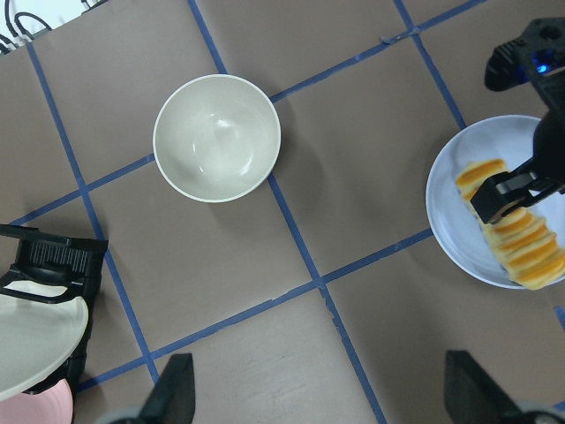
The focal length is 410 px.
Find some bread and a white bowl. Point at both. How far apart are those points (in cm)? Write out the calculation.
Bread: pixel (521, 240), depth ≈ 43.8 cm
White bowl: pixel (216, 132), depth ≈ 53.2 cm
Gap in the image plane ≈ 36.7 cm
Depth gap = 53.2 - 43.8 = 9.4 cm
Total distance = √(gap in the image plane² + depth gap²) = √(36.7² + 9.4²) = 37.9 cm
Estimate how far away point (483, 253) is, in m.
0.487
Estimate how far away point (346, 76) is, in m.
0.531
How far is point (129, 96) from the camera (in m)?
0.563
